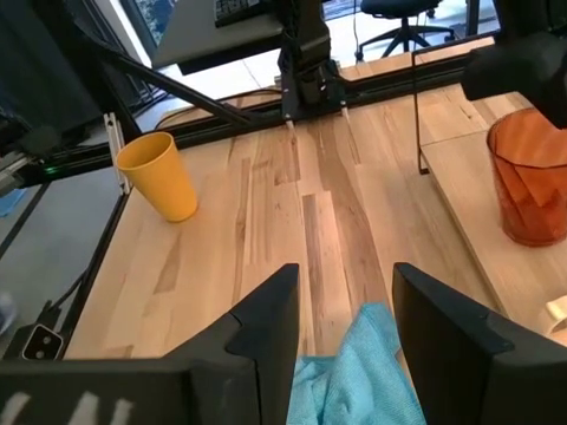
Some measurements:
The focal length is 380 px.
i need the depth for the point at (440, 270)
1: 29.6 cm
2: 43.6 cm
2
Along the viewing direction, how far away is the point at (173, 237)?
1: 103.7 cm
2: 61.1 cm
2
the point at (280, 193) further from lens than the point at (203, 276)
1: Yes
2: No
1
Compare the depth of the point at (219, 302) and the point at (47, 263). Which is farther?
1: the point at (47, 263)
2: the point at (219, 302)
1
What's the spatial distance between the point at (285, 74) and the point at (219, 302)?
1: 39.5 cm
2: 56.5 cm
2
